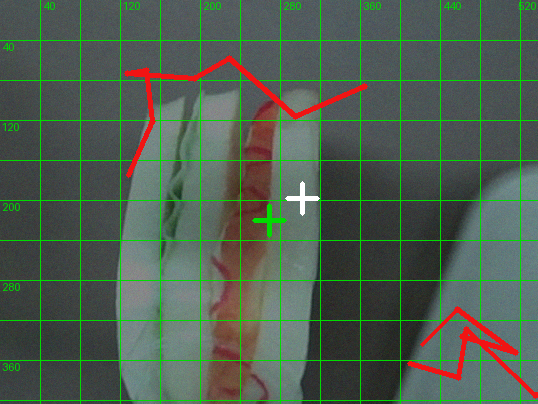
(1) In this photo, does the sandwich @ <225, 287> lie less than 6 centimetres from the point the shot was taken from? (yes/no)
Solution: no
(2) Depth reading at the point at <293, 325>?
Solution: 12.7 centimetres
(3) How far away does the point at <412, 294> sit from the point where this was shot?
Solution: 29.5 centimetres
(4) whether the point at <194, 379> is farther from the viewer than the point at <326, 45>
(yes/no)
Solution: no
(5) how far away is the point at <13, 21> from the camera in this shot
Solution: 28.4 centimetres
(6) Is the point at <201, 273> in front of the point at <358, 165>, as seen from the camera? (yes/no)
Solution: yes
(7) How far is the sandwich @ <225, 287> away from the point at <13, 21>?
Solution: 22.1 centimetres
